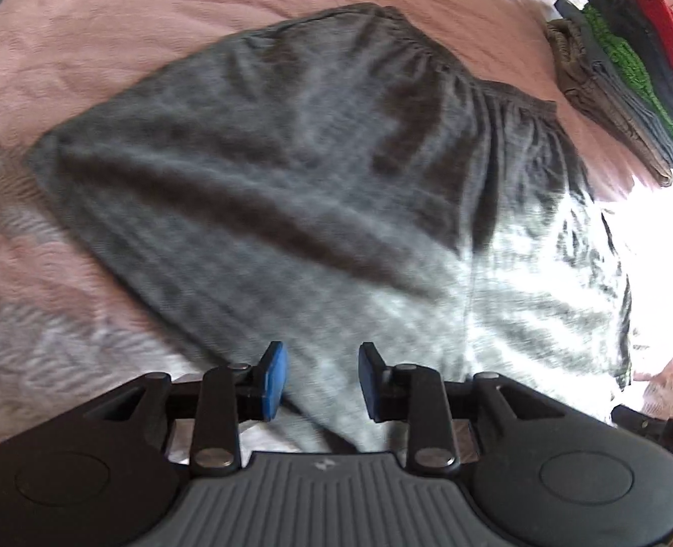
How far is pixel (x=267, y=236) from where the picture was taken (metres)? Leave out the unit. 0.19
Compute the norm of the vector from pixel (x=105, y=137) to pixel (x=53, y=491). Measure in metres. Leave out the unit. 0.18
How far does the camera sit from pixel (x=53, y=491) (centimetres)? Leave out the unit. 4
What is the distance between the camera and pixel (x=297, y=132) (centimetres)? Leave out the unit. 21
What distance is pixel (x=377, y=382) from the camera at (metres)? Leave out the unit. 0.10
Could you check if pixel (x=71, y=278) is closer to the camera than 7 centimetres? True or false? False.
